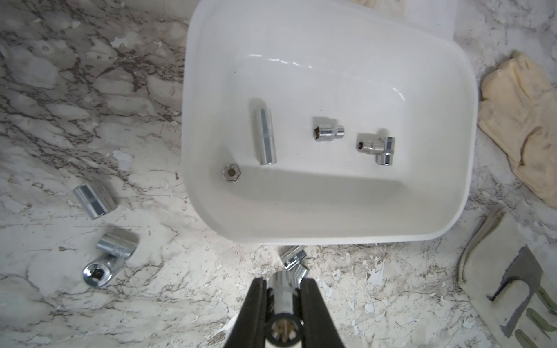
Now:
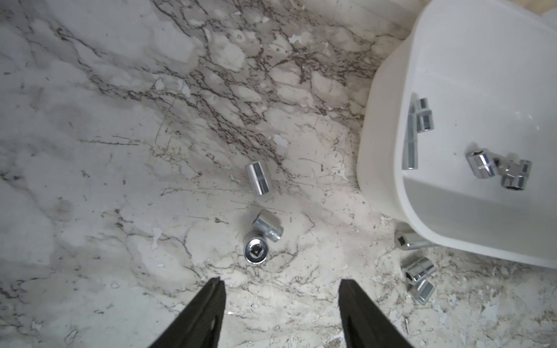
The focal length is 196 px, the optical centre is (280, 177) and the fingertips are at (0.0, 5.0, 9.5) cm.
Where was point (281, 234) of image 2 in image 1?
[132, 251]
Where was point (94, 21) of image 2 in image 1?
out of view
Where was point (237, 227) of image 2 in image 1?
[87, 251]
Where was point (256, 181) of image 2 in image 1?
[88, 204]
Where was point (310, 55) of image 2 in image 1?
[142, 58]
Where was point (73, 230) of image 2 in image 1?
out of view
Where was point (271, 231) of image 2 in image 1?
[118, 251]
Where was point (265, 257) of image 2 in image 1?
[112, 278]
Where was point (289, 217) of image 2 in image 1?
[147, 230]
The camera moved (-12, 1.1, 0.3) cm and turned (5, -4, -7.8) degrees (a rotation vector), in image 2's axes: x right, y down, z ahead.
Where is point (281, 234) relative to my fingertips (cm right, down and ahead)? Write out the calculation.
Same point in image 1: (132, 251)
Lens distortion: small
With the camera's turn undone = (132, 251) rotated by (-5, 4, 7.8) degrees = (139, 247)
Disparity in x = 139 - 281 = -142 px
Pixels from centre = 139 - 280 = -141 px
Depth = (focal length * move right - pixels from centre * move ahead) / disparity = (196 * (-12) - (-141) * 0.3) / (-142) = (-2352 - (-42.3)) / (-142) = -2309.7 / (-142) = 16.3 cm
Right of the camera ~ 0.0 cm
Down from the camera ~ 4.5 cm
From the fingertips = (right, down, depth) - fingertips = (0.0, 4.5, 16.3) - (0.0, 5.0, 9.5) = (0.0, -0.5, 6.8) cm
If I closed now, would that point be between the fingertips? no
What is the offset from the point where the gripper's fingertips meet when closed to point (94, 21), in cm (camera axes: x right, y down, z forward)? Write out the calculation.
Same point in image 1: out of view, so can't triangulate
Estimated depth ~ 14.7 cm
Right of the camera ~ -14.0 cm
Down from the camera ~ -11.0 cm
From the fingertips = (right, down, depth) - fingertips = (-14.0, -11.0, 14.7) - (0.0, 5.0, 9.5) = (-14.0, -16.0, 5.2) cm
If I closed now, would that point be between the fingertips? no
